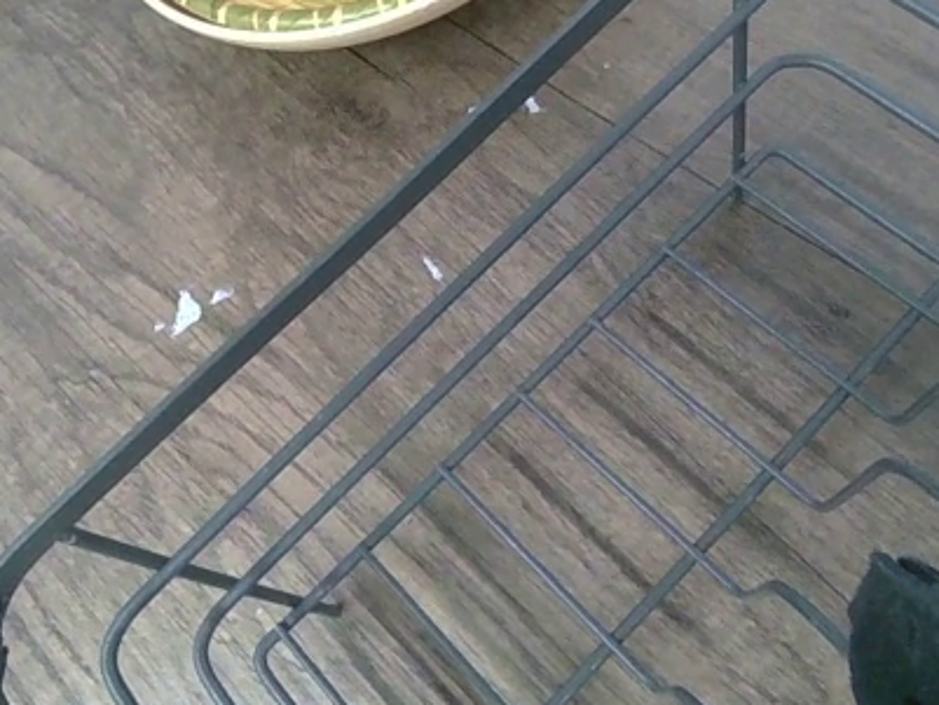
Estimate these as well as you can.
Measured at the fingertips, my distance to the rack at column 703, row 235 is 0.215 m.
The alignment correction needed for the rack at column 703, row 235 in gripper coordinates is 0.087 m to the right and 0.036 m down.
